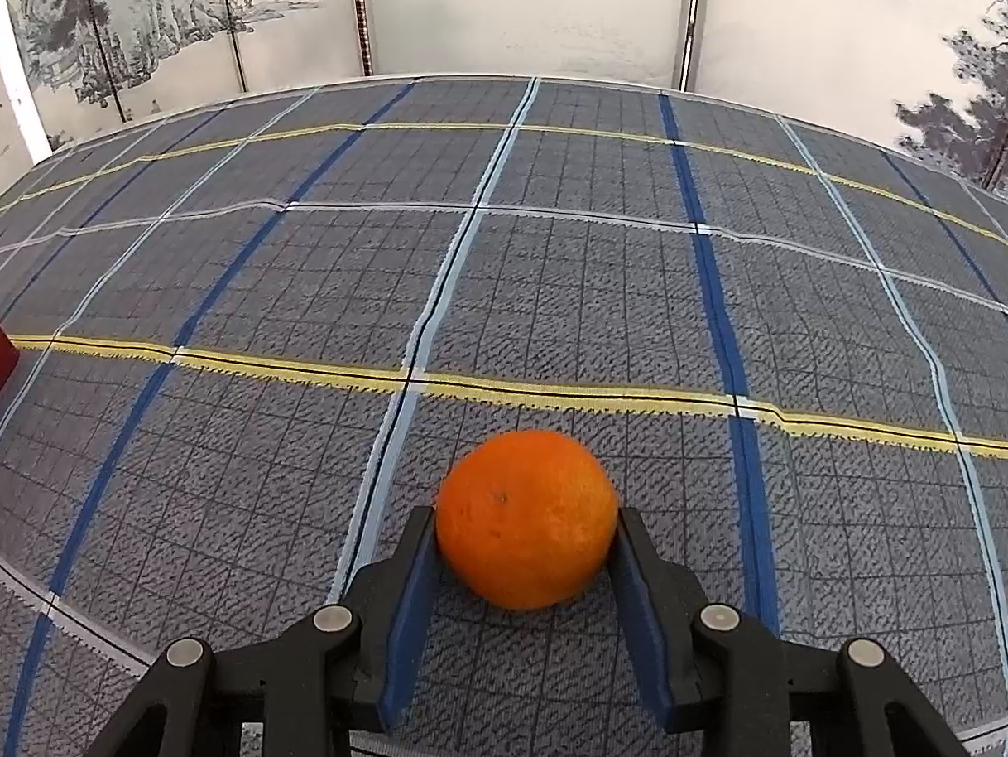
Prompt: Distance from the plaid tablecloth at pixel x=610, y=261 to the mandarin at pixel x=527, y=518, in inches?
Response: Roughly 5.3 inches

Prompt: how wide the mandarin at pixel x=527, y=518 is, in inches?
Response: Roughly 1.5 inches

Prompt: What distance is the mandarin at pixel x=527, y=518 from the camera at, in inches?
Response: Roughly 3.9 inches

